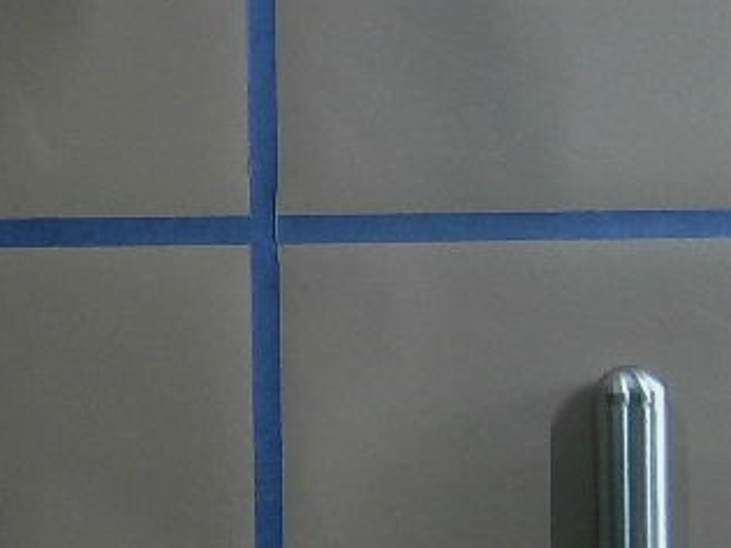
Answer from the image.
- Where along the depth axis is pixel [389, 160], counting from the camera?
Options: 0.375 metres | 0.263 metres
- 0.375 metres
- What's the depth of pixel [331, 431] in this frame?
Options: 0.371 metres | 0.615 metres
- 0.371 metres
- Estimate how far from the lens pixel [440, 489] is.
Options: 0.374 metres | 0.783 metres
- 0.374 metres
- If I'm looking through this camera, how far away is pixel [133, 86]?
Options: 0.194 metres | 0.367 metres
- 0.367 metres
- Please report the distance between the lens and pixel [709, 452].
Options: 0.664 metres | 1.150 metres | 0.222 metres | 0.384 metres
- 0.384 metres
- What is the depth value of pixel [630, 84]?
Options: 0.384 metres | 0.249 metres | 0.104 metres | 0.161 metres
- 0.384 metres
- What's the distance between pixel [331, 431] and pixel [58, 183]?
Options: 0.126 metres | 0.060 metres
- 0.126 metres
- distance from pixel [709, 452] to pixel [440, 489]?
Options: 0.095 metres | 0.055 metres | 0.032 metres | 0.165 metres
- 0.095 metres
